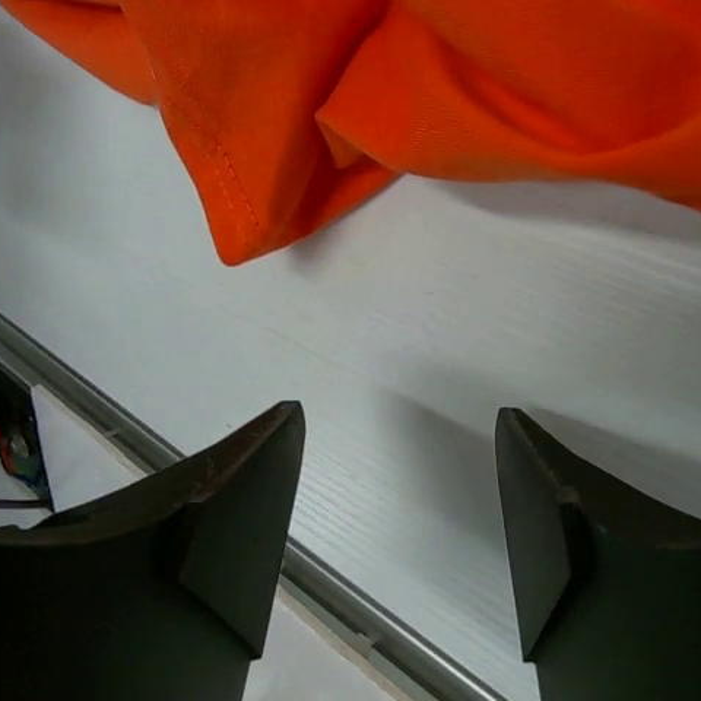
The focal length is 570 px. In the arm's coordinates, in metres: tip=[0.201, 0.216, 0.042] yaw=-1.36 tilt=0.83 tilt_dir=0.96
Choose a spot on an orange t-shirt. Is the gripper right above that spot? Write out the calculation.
Orange t-shirt: pixel (307, 130)
Spot straight below the gripper: (454, 393)
Offset right in the picture ≈ -0.033 m
Offset up in the picture ≈ 0.072 m
Picture right, in the arm's axes = (cos(yaw), sin(yaw)) = (cos(-1.36), sin(-1.36)) = (0.209, -0.978)
Picture up, in the arm's axes = (-sin(yaw), cos(yaw)) = (0.978, 0.209)
Move = offset right × picture right + offset up × picture up = -0.033 × (0.209, -0.978) + 0.072 × (0.978, 0.209) = (0.064, 0.047) m
Goal = tip + move = (0.201, 0.216) + (0.064, 0.047) = (0.265, 0.263) m
Distance to move = √(0.064² + 0.047²) = 0.079 m
Lined up (within 0.02 m)? 0.079 ≥ 0.02, so no
